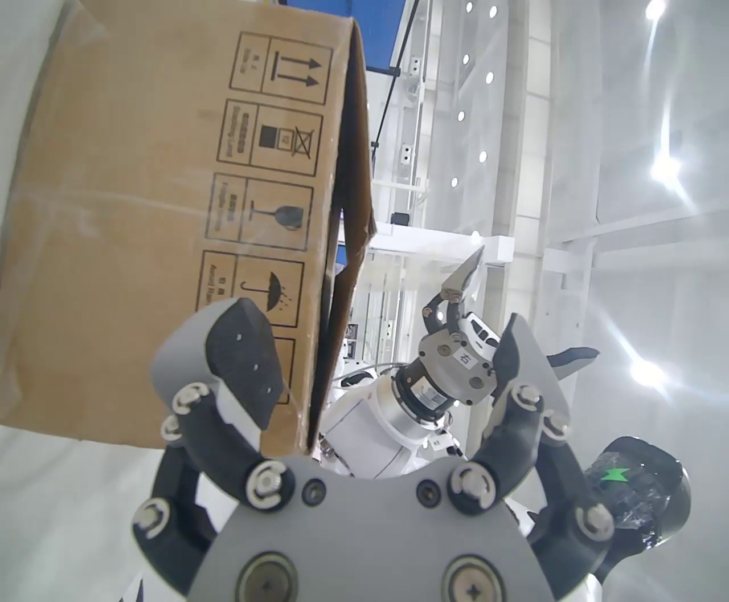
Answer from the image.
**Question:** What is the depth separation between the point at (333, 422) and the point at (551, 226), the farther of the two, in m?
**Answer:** 7.24 metres.

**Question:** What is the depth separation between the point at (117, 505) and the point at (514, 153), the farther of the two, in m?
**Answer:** 7.16 metres.

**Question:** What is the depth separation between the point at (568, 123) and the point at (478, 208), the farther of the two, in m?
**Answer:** 1.83 metres.

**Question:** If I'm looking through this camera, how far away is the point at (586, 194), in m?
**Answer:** 6.21 metres.

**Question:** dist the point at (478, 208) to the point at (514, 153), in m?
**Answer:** 1.71 metres.

